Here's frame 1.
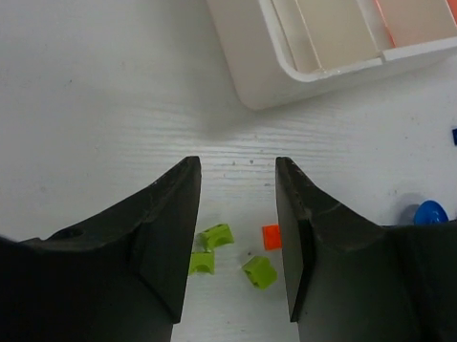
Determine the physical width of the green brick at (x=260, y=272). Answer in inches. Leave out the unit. 0.7
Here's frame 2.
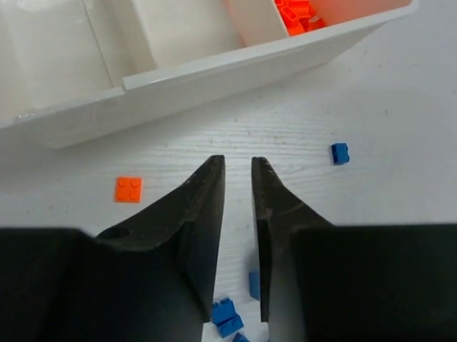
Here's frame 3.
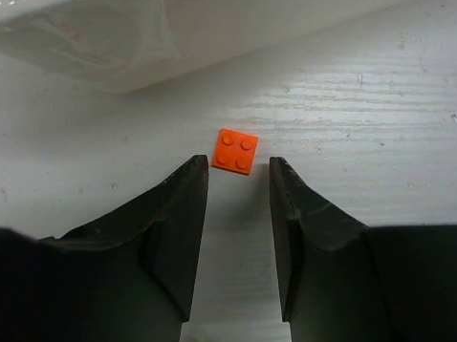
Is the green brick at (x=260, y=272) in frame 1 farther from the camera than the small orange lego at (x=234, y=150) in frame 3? Yep.
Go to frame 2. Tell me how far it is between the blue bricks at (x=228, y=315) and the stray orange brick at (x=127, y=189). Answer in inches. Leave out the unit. 4.2
